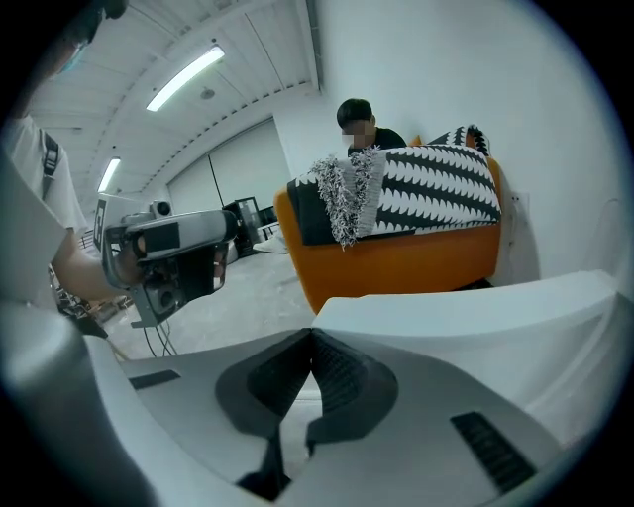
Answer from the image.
Figure out whether pixel column 250, row 154 or pixel column 415, row 243 is nearer the camera.
pixel column 415, row 243
6 m: is pixel column 244, row 214 farther than that from the camera? Answer yes or no.
no
Looking at this photo, what's the depth of pixel column 329, row 149, in meters? Just the number.
2.26
